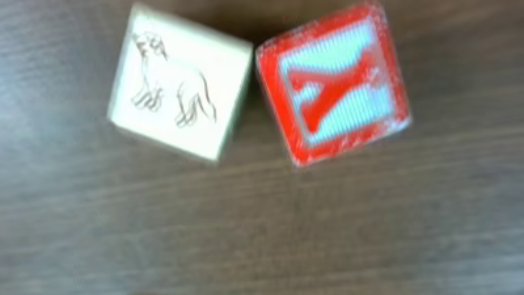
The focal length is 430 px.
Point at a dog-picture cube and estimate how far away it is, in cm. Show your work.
Position in the image: (184, 63)
Endpoints: (120, 63), (240, 104)
Apparent size = √((240 - 120)² + (104 - 63)²) = 127 px
Actual size ≈ 3.1 cm
Depth = focal length × actual size / apparent size = 430 × 3.1 / 127 = 10.5 cm
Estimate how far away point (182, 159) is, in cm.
14.2
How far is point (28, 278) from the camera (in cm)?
16.6
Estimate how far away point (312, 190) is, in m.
0.141
